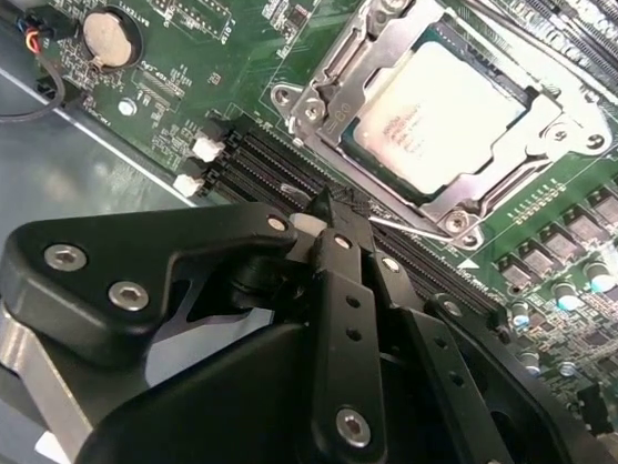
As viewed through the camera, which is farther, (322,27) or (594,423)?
(594,423)

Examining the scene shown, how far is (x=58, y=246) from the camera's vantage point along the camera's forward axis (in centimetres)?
7.1

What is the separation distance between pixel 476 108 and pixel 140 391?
0.420 ft

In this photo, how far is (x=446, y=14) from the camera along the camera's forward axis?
0.437 ft

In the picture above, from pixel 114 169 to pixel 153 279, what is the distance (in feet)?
0.423

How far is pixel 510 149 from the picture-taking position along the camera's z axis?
0.149m

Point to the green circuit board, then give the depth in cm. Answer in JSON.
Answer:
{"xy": [179, 17], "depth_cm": 15.9}

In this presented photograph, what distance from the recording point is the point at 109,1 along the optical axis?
0.535ft

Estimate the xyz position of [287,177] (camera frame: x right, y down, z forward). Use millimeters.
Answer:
(-9, -23, 182)

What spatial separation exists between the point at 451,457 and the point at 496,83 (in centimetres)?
11.6

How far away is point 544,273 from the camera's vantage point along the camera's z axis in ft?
0.585

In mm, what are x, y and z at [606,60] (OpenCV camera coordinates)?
(90, -52, 132)

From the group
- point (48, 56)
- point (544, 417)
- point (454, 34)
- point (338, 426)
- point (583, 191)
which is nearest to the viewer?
point (338, 426)

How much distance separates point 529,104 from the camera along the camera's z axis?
140 millimetres

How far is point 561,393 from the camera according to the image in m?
0.213

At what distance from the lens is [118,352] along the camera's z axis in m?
0.067
